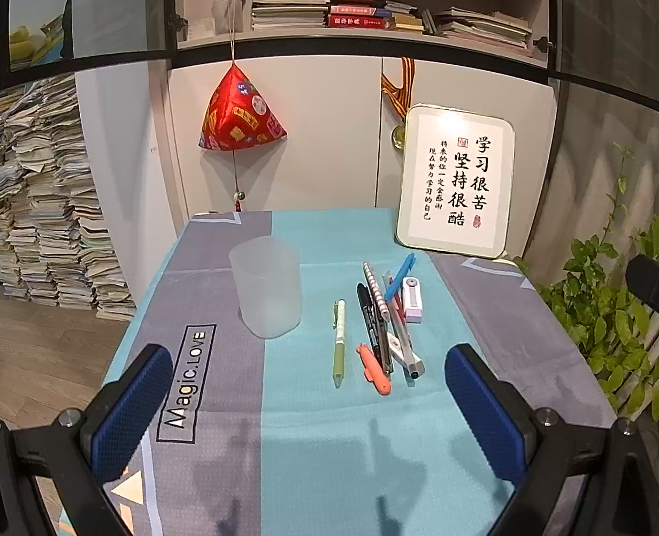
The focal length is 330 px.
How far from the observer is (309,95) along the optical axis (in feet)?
2.247

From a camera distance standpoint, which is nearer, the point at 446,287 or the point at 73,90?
the point at 446,287

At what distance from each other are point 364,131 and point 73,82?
32.86 inches

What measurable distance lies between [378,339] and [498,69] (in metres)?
0.777

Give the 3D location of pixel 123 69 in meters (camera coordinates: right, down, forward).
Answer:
(-0.474, -0.456, 0.544)

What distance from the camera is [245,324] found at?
0.383m

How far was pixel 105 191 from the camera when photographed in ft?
2.365

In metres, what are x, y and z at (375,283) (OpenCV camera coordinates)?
(0.062, 0.021, 0.434)

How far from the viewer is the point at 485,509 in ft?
0.653

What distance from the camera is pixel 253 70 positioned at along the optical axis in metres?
0.641

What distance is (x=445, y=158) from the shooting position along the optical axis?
1.617 ft

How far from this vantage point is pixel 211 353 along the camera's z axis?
34.4 cm

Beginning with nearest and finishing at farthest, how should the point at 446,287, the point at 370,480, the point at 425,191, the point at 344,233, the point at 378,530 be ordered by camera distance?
the point at 378,530, the point at 370,480, the point at 446,287, the point at 425,191, the point at 344,233

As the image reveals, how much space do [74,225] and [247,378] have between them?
3.272 ft

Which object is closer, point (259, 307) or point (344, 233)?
point (259, 307)

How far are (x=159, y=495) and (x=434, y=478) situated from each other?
0.236m

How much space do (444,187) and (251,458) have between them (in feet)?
1.530

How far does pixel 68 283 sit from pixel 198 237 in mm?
935

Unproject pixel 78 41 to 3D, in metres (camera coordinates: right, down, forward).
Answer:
(-0.398, -0.359, 0.311)

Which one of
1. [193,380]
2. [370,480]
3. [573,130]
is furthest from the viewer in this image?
[573,130]

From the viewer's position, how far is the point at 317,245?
0.534m

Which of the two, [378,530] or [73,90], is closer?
[378,530]

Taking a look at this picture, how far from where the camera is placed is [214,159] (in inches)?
29.99
